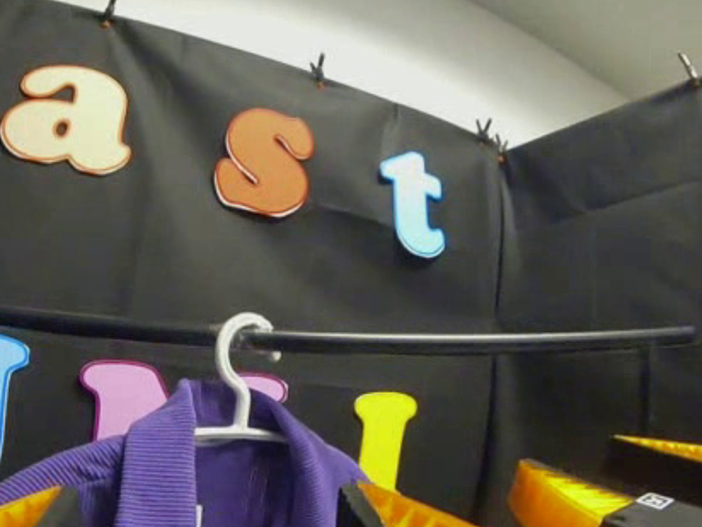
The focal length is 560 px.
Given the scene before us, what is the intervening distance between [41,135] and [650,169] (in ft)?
4.165

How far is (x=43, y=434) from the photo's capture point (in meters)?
0.630

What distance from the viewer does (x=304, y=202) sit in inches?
40.33

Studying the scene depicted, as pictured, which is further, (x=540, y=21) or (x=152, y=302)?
(x=540, y=21)

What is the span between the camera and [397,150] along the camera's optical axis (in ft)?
4.033

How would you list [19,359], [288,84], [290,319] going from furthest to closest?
[288,84]
[290,319]
[19,359]

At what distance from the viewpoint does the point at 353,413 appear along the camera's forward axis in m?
0.916

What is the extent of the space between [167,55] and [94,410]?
2.520ft

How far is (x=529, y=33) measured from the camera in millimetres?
2531

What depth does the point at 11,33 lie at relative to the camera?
0.773 meters

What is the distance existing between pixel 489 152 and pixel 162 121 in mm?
916

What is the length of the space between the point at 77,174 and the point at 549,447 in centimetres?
104.7

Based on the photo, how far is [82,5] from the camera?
2.940ft

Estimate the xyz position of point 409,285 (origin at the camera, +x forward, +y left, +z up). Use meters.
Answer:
(1.107, -0.121, -0.051)

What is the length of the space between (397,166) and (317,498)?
3.161ft

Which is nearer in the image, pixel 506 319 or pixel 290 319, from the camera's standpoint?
pixel 290 319

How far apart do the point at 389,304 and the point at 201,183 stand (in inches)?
17.40

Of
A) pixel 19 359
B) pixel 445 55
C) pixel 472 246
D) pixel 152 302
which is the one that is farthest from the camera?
pixel 445 55

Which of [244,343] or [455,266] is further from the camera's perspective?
[455,266]

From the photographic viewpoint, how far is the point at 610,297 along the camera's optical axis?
1066mm

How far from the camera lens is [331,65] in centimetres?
125.3

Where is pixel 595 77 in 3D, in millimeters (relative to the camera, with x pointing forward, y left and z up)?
(2819, -1506, 1167)

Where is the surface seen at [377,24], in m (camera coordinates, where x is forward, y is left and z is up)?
(1.822, -0.139, 0.974)
